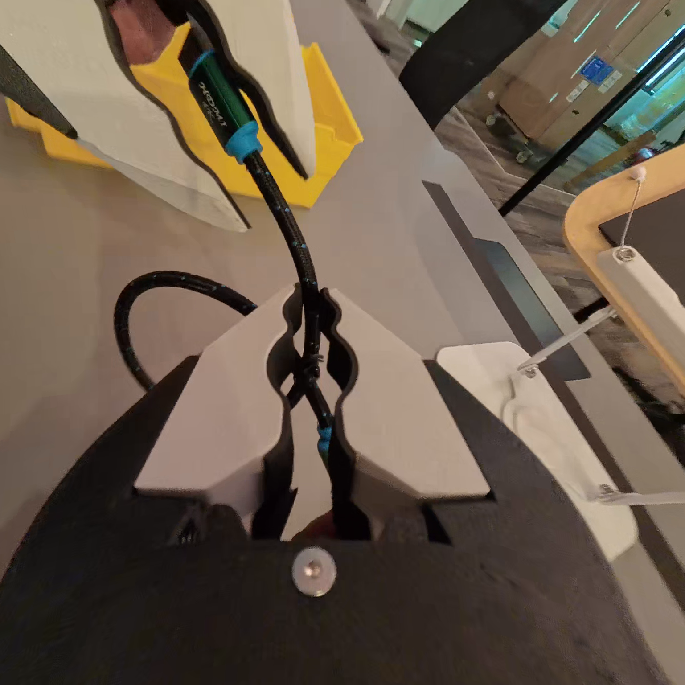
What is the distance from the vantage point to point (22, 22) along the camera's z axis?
0.08m

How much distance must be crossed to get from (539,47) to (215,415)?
15.105ft

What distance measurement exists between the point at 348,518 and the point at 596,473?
1.029 feet

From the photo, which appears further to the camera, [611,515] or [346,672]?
[611,515]

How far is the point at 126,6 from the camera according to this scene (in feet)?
0.37

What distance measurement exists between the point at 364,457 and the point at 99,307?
260 mm

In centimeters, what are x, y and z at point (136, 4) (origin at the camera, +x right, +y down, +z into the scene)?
(-7.3, -12.0, 11.4)

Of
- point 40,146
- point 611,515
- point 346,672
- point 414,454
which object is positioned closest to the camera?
point 346,672

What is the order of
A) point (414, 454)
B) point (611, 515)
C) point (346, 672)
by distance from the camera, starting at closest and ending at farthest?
point (346, 672)
point (414, 454)
point (611, 515)

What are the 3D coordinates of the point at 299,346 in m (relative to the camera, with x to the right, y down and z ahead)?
(-0.040, 0.003, 0.314)

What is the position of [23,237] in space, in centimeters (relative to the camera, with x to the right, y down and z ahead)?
(-24.1, -7.9, 24.5)

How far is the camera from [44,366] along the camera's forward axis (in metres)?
0.21

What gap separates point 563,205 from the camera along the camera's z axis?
3.42 metres

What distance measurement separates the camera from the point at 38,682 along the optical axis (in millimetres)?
39

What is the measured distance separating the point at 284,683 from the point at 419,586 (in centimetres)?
2.0

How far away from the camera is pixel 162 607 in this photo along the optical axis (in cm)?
4.6

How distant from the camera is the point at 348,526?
251 millimetres

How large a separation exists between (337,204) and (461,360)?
251 millimetres

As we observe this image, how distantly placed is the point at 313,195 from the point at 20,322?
30.9cm

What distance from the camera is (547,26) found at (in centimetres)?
366.5

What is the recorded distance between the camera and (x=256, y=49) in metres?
0.10

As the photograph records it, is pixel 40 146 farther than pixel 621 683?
Yes
